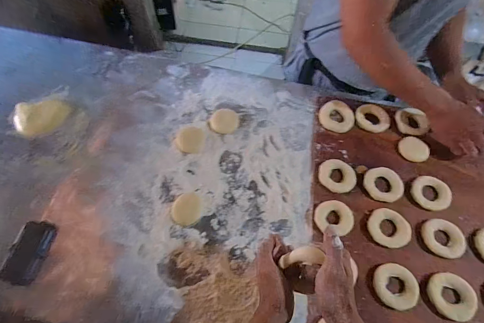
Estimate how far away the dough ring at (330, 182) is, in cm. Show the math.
Edge pixels: (317, 176), (356, 176)
Actual size ≈ 8.4 cm
Size in the image = 356 − 317 = 39 px
Focal length ≈ 280 px
Distance from the camera = focal length × actual size ÷ size in the image = 280 × 8.4 ÷ 39 = 60.3 cm
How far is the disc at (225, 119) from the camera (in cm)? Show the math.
Edge pixels: (208, 121), (239, 121)
Actual size ≈ 7.3 cm
Size in the image = 239 − 208 = 31 px
Distance from the camera = focal length × actual size ÷ size in the image = 280 × 7.3 ÷ 31 = 65.9 cm
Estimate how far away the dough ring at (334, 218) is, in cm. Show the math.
Edge pixels: (313, 218), (354, 218)
Actual size ≈ 8.2 cm
Size in the image = 354 − 313 = 41 px
Distance from the camera = focal length × actual size ÷ size in the image = 280 × 8.2 ÷ 41 = 56.0 cm
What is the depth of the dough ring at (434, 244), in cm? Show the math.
Edge pixels: (422, 238), (465, 238)
Actual size ≈ 8.4 cm
Size in the image = 465 − 422 = 43 px
Distance from the camera = focal length × actual size ÷ size in the image = 280 × 8.4 ÷ 43 = 54.7 cm
